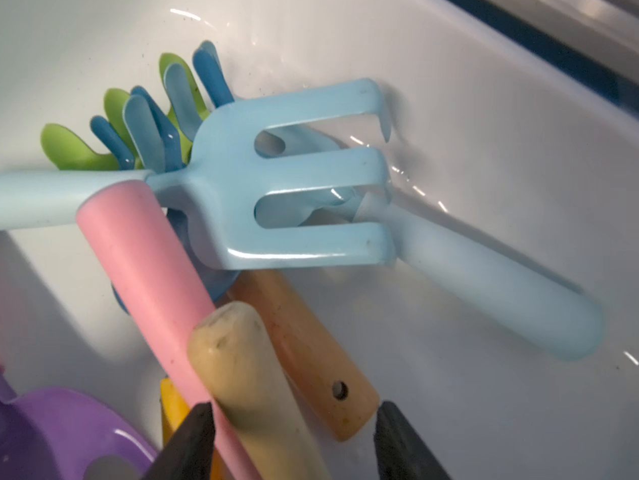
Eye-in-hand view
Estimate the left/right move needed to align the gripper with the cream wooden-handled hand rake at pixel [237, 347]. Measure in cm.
left by 1.3 centimetres
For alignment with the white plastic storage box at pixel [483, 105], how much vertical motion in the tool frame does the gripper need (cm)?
up by 7.2 centimetres
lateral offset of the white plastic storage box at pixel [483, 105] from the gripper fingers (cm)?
right by 7.4 centimetres
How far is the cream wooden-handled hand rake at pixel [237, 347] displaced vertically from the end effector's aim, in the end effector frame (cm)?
up by 2.6 centimetres
